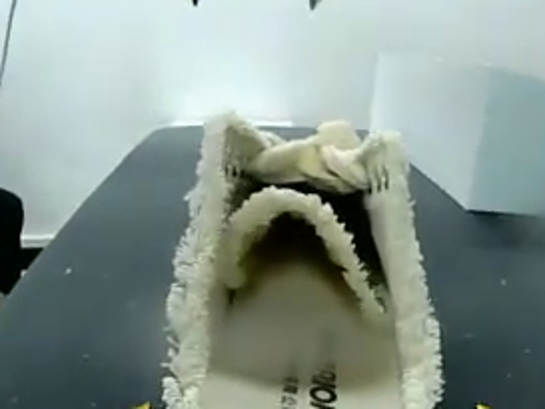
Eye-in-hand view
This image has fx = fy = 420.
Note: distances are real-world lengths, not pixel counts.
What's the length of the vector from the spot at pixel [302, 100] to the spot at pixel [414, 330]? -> About 1.483 m.
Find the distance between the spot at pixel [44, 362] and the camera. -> Its depth is about 0.168 m.
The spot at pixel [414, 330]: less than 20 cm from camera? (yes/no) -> Yes
